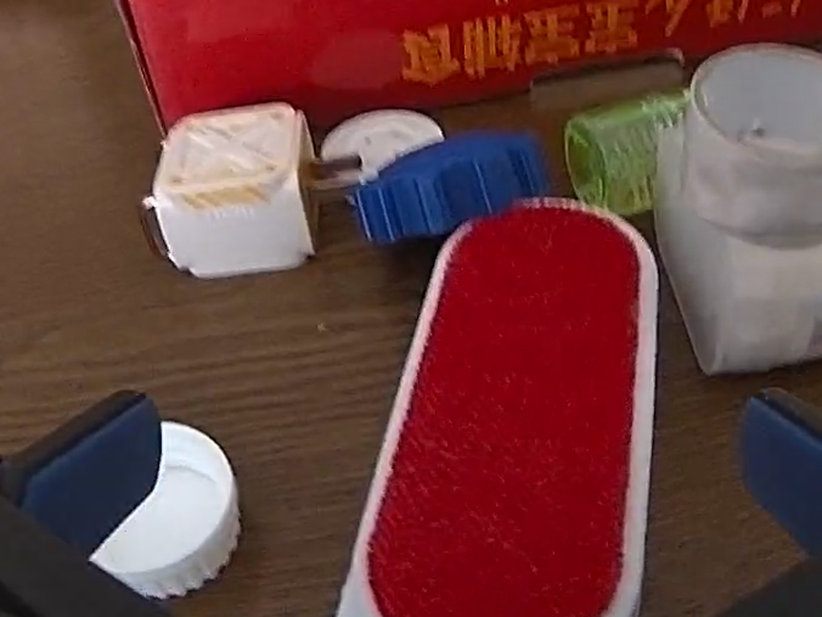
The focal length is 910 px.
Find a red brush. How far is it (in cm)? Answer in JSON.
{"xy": [507, 498], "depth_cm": 16.3}
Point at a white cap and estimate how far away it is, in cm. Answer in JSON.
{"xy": [176, 542], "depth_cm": 17.5}
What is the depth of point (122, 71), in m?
0.378
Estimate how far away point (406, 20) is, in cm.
29.8
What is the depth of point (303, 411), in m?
0.221
